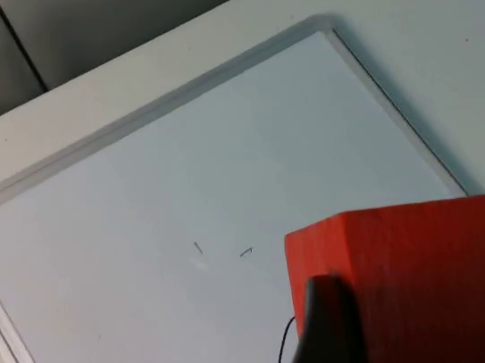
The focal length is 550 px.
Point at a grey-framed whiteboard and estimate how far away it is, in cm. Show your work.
Position in the image: (134, 249)
Endpoints: (1, 344), (409, 125)
Size in the image = sqrt((409 - 1)^2 + (344 - 125)^2) = 463 px
Actual size ≈ 38.2 cm
Distance = focal length * actual size / size in the image = 550 * 38.2 / 463 = 45.4 cm
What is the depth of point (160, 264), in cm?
44.0
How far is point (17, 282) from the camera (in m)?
0.426
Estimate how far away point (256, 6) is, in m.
0.540
